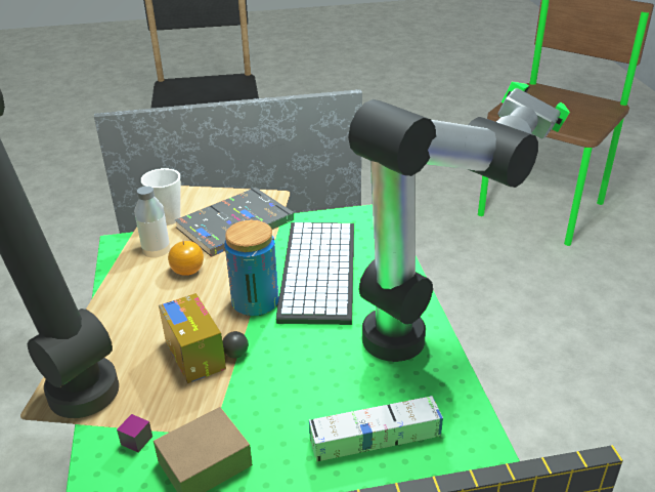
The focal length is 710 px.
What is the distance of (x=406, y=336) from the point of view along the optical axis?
3.674 feet

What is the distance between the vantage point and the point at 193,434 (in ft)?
3.130

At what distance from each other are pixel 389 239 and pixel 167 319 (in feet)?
1.218

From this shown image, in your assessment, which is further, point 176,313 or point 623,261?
point 623,261

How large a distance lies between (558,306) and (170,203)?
62.52 inches

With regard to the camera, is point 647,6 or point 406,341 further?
point 647,6

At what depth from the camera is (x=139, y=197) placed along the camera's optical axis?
1.309 m

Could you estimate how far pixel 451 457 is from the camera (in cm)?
96.9

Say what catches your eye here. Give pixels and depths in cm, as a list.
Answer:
- book (229, 212): 146.5 cm
- box (375, 427): 96.5 cm
- bottle (151, 223): 132.6 cm
- block (134, 433): 97.2 cm

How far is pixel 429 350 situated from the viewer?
1.145 metres

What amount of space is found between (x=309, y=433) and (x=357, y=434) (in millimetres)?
75

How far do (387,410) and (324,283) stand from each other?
1.092 feet

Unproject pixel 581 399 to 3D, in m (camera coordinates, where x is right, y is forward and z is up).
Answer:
(0.771, 2.142, -0.464)

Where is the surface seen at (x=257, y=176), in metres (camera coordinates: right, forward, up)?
(-0.176, 1.771, 0.173)

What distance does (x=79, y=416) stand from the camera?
3.383ft

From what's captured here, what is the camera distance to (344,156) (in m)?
1.786

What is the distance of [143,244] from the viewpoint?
4.452 ft

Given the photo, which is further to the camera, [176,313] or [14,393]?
[14,393]
